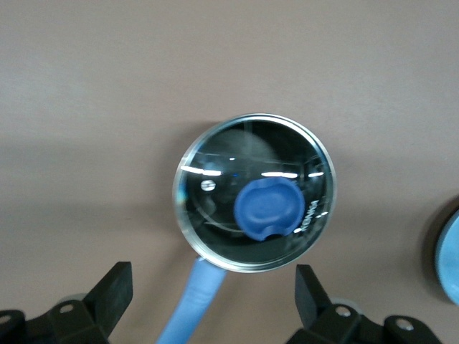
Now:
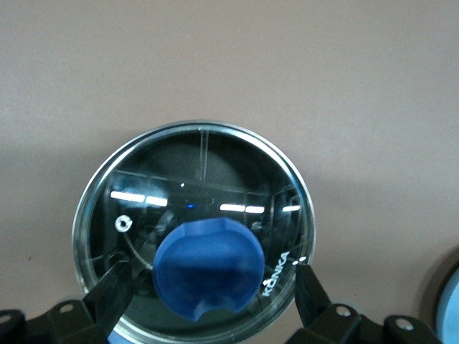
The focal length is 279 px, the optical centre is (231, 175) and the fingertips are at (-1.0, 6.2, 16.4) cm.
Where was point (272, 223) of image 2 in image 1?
[303, 182]
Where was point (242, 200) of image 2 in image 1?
[279, 168]
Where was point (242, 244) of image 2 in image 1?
[289, 192]
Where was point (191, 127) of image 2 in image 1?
[244, 119]
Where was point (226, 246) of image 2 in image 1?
[279, 194]
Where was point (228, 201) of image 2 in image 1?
[268, 169]
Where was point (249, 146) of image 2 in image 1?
[286, 129]
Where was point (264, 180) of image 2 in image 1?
[295, 153]
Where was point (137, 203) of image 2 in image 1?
[212, 173]
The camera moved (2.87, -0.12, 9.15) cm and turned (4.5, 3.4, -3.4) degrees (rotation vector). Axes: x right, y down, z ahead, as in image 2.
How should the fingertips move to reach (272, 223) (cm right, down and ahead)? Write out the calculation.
Same point in image 1: (303, 182)
Lens distortion: small
With the camera's turn undone = (303, 182) rotated by (-4.5, -3.4, 3.4) degrees = (285, 208)
Disparity in y = 208 - 223 = -15 px
Pixels from centre = 208 - 175 = 33 px
Depth = (focal length * move down - pixels from centre * move ahead) / disparity = (279 * (-0.12) - 33 * 9.15) / (-15) = (-33.48 - 301.95) / (-15) = -335.43 / (-15) = 22.4 cm
Right of the camera = (x - centre x) * depth / focal length = (272 - 231) * 22.4 / 279 = 3.3 cm
Down from the camera = (y - centre y) * depth / focal length = (223 - 175) * 22.4 / 279 = 3.9 cm
From the fingertips = (right, down, depth) - fingertips = (3.3, 3.9, 22.4) - (-1.0, 6.2, 16.4) = (4.3, -2.3, 6.0) cm
Between the fingers? no
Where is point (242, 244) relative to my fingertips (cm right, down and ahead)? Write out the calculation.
Same point in image 1: (289, 192)
Lens distortion: small
With the camera's turn undone = (289, 192) rotated by (-4.5, -3.4, 3.4) degrees = (271, 217)
Disparity in x = 271 - 242 = 29 px
Pixels from centre = 271 - 231 = 40 px
Depth = (focal length * move right - pixels from centre * move ahead) / disparity = (279 * 2.87 - 40 * 9.15) / 29 = (800.73 - 366) / 29 = 434.73 / 29 = 15.0 cm
Right of the camera = (x - centre x) * depth / focal length = (242 - 231) * 15.0 / 279 = 0.6 cm
Down from the camera = (y - centre y) * depth / focal length = (244 - 175) * 15.0 / 279 = 3.7 cm
From the fingertips = (right, down, depth) - fingertips = (0.6, 3.7, 15.0) - (-1.0, 6.2, 16.4) = (1.6, -2.5, -1.4) cm
Between the fingers? no
